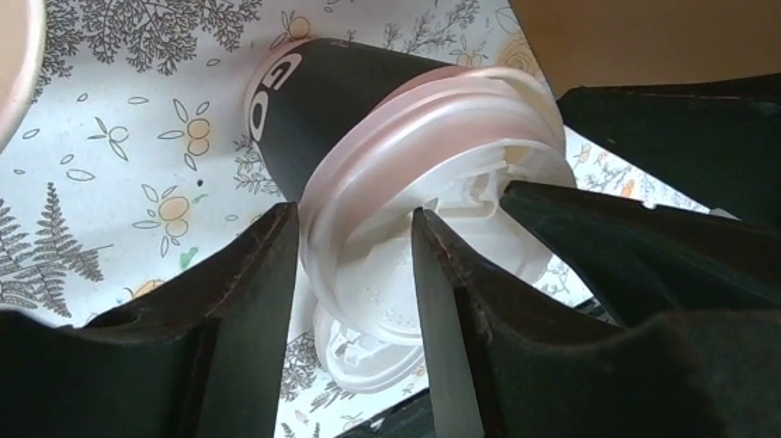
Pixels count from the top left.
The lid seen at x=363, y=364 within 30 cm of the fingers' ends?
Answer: Yep
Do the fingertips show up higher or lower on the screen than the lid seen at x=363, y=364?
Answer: Higher
